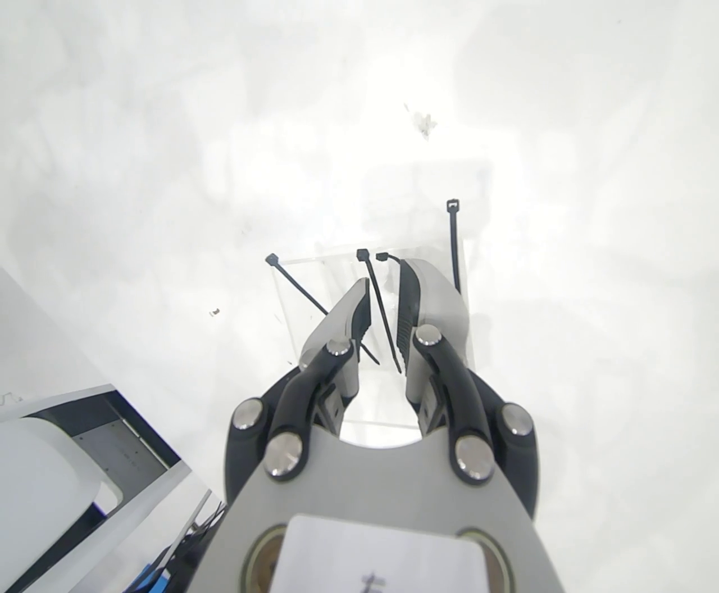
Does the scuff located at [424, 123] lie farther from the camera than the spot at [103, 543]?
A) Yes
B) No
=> B
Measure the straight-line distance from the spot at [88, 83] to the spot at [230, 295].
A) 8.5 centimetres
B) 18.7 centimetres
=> B
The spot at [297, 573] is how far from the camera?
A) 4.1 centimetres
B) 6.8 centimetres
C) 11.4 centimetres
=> A
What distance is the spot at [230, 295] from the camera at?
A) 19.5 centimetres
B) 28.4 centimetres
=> A
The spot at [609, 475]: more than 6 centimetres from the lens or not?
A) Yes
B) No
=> A
